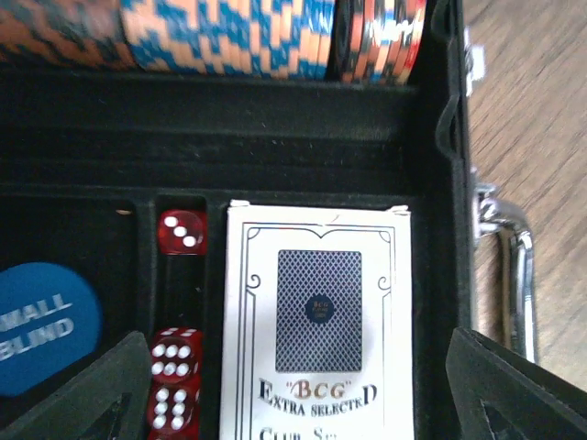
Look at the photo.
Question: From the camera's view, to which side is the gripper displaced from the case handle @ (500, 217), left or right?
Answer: left

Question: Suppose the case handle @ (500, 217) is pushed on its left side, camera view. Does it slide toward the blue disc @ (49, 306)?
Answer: no

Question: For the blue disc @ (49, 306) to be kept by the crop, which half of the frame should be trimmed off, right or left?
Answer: right

